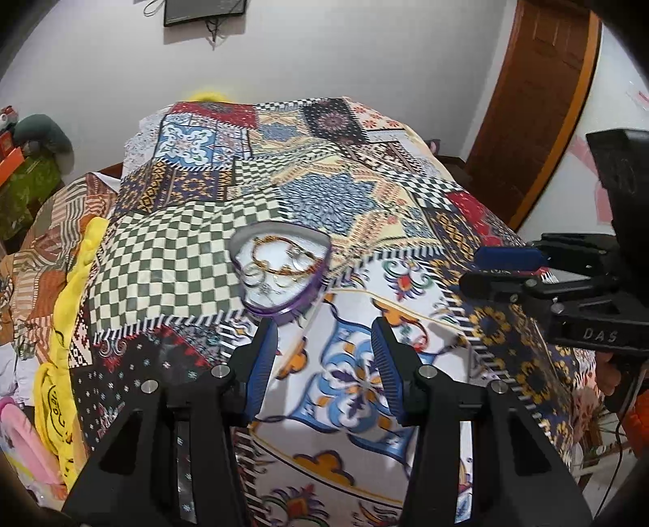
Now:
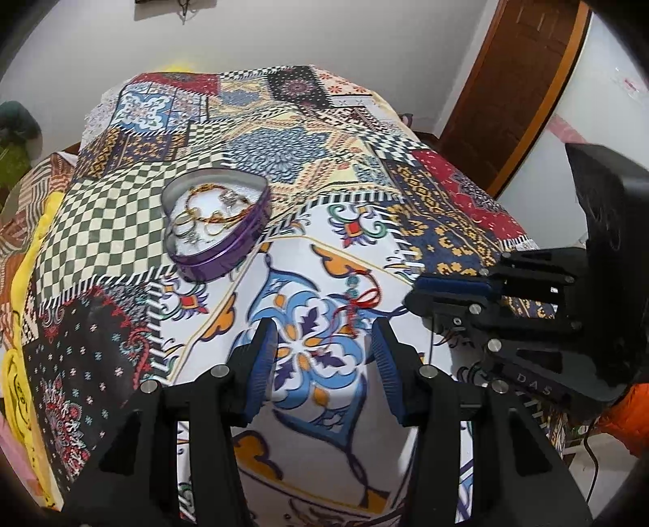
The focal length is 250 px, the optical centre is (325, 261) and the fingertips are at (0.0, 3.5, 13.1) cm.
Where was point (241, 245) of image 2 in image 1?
[307, 295]
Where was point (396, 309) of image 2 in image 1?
[441, 349]
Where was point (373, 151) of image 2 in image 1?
[415, 199]
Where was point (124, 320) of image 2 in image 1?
[199, 359]
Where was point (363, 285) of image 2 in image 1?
[414, 333]
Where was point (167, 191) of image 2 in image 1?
[231, 239]
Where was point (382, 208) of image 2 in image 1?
[426, 262]
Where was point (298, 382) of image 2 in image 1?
[367, 412]
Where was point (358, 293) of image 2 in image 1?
[410, 340]
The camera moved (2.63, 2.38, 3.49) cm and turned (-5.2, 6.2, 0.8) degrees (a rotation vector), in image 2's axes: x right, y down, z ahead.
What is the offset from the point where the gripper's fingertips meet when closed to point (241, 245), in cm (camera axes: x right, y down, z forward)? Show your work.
Match in image 1: (307, 295)
Lens distortion: too large to triangulate
Depth by eye ~ 18.3 cm
Right of the camera ~ -6.4 cm
Down from the camera ~ -1.2 cm
Offset = (right, down, depth) - fingertips = (-6.4, -1.2, 18.3) - (0.0, 3.5, 13.1) = (-6.4, -4.7, 5.2) cm
Is that point where the fingertips would close? no
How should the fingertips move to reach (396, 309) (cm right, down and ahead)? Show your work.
Match in image 1: (441, 349)
Lens distortion: too large to triangulate
Depth by eye ~ 15.0 cm
Right of the camera ~ 4.4 cm
Down from the camera ~ 3.0 cm
Offset = (right, down, depth) - fingertips = (4.4, 3.0, 15.0) - (0.0, 3.5, 13.1) = (4.4, -0.5, 1.9) cm
Is that point where the fingertips would close? no
